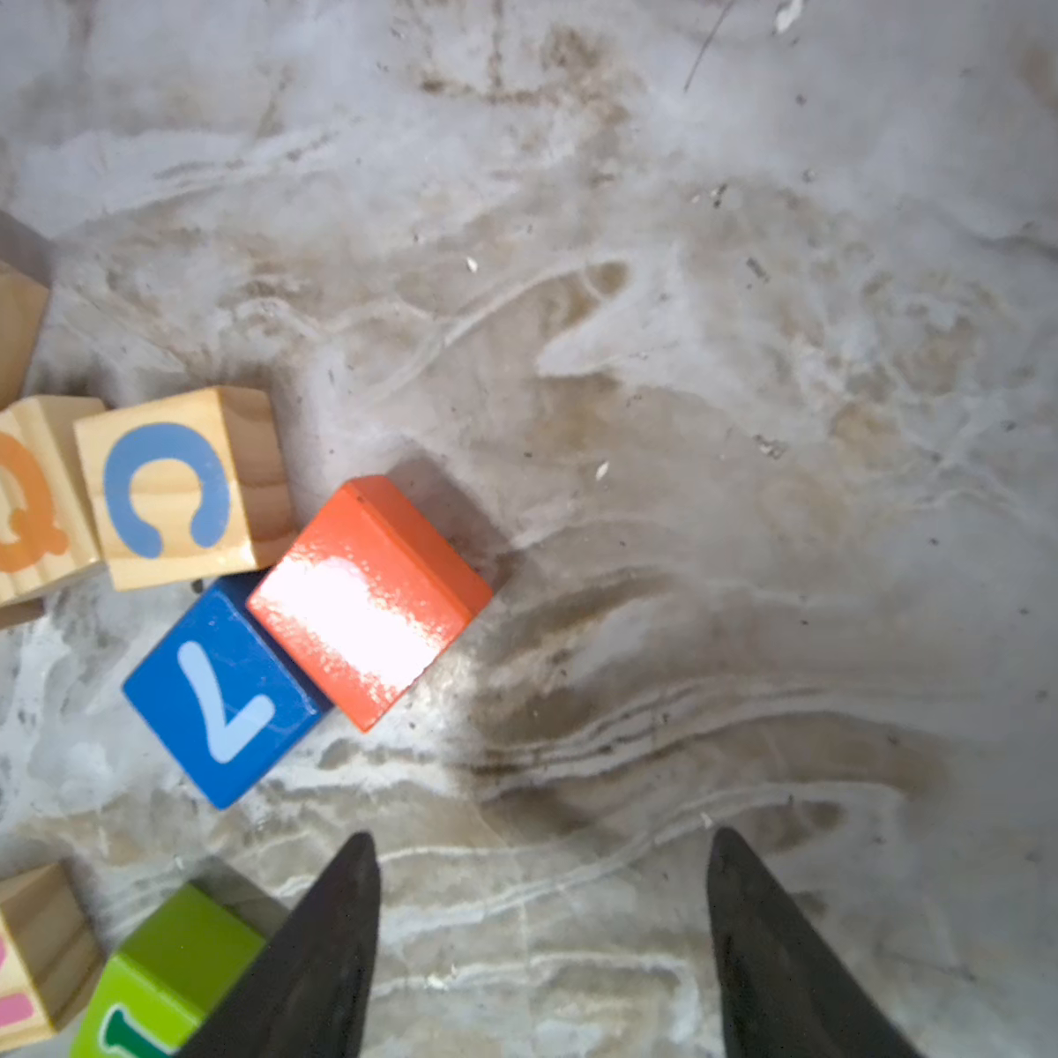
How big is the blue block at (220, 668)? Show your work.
Real size ≈ 2.8 cm
Opposite edges: (180, 621), (288, 750)
Apparent size = √((288 - 180)² + (750 - 621)²) = 168 px
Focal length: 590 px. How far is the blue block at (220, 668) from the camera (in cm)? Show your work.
Distance from the camera = focal length × real size / apparent size = 590 × 2.8 / 168 = 9.8 cm
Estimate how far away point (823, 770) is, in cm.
10.3
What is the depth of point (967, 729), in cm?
9.8
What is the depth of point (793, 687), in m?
0.10
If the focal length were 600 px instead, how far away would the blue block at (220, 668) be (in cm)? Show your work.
Distance from the camera = focal length × real size / apparent size = 600 × 2.8 / 168 = 10.0 cm
